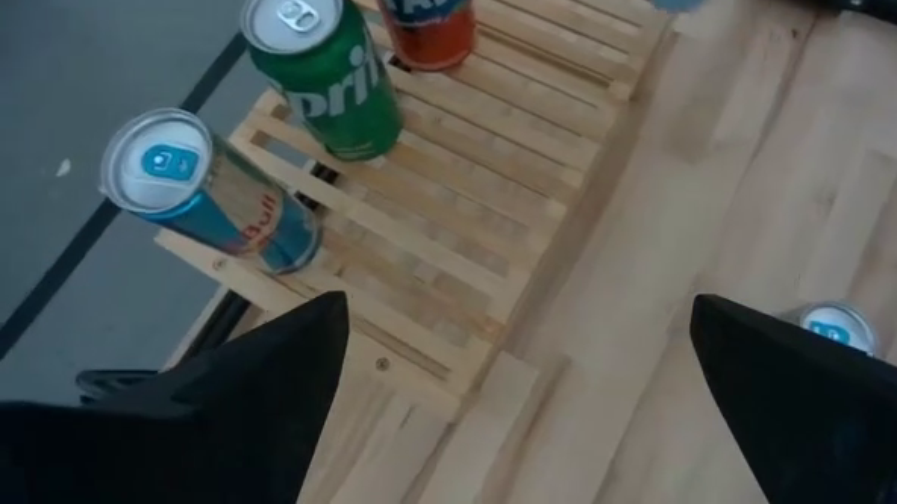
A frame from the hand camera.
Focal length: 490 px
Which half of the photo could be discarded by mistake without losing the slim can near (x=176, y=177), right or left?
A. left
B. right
B.
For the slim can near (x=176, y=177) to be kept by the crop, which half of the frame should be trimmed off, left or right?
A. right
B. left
A.
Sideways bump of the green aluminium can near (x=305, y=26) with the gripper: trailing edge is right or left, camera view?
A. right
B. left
A.
